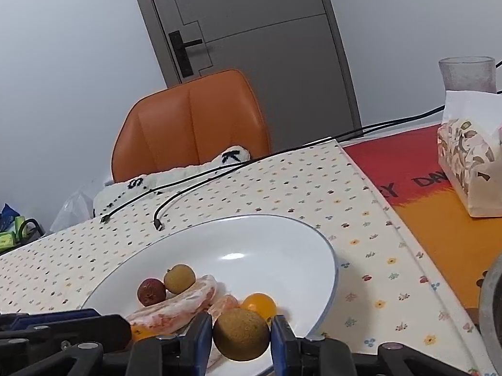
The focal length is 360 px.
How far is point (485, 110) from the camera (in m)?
0.28
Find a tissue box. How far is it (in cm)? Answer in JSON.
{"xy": [499, 179], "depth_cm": 25.6}
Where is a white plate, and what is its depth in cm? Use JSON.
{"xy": [280, 257], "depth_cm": 29.0}
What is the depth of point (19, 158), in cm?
169.4
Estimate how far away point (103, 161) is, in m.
1.76
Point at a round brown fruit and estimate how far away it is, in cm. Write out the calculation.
Pixel: (239, 331)
Edges: (241, 308), (241, 360)
Span in the image = 360 − 308 = 52 px
Actual span ≈ 1.9 cm
Distance = focal length × actual span ÷ span in the image = 360 × 1.9 ÷ 52 = 13.2 cm
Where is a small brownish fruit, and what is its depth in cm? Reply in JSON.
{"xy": [151, 292], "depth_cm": 29.4}
